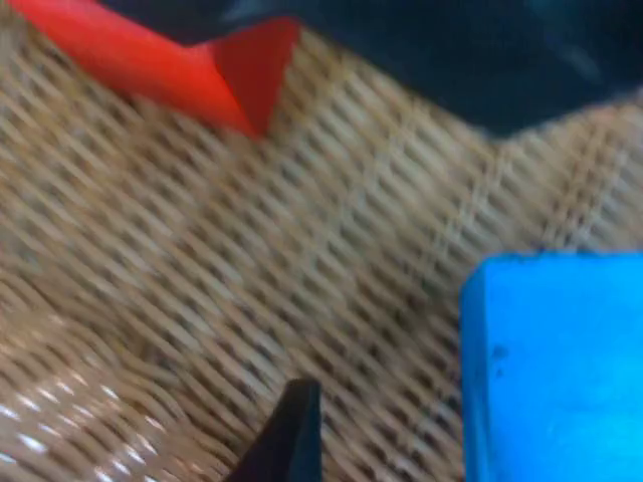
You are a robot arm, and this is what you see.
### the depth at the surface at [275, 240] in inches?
The distance from the camera to the surface at [275, 240] is 7.2 inches.

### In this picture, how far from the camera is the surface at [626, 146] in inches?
The distance between the lens and the surface at [626, 146] is 7.0 inches.

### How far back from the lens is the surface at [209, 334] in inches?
The estimated depth of the surface at [209, 334] from the camera is 7.0 inches.

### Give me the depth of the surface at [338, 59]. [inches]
Along the camera's viewing axis, the surface at [338, 59] is 7.4 inches out.

